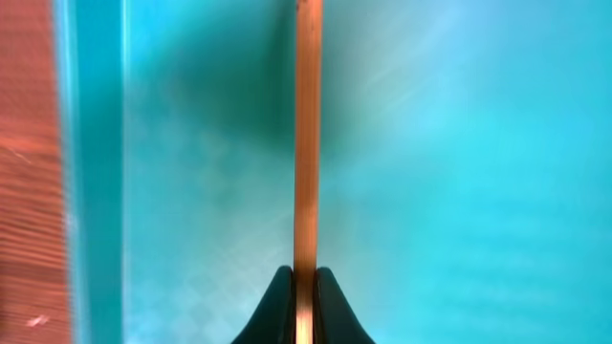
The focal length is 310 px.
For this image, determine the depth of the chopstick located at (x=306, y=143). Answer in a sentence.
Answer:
The depth of the chopstick located at (x=306, y=143) is 3.7 inches.
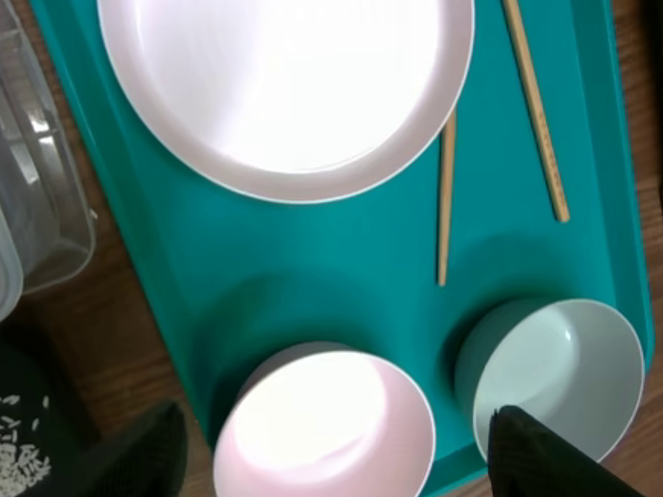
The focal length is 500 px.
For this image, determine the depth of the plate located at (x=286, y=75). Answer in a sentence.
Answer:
The depth of the plate located at (x=286, y=75) is 10.3 inches.
